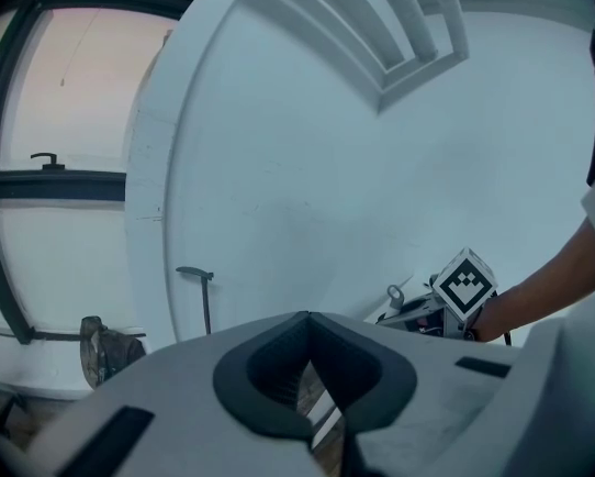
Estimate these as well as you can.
I'd like the distance from the camera to the spot at (199, 297).
579 millimeters
Which is the closer of the two, the spot at (284, 270) or the spot at (238, 229)?
the spot at (238, 229)
How far does the spot at (271, 199) lie from the point of view of this shot?
627 millimeters
Tell me the distance between the camera and the spot at (167, 315).
481 millimeters
What's the length of the vector from the spot at (167, 315) to the spot at (284, 270)?
529 millimeters
Which is at a greater distance from the camera, the spot at (257, 276) or the spot at (345, 275)?
the spot at (345, 275)
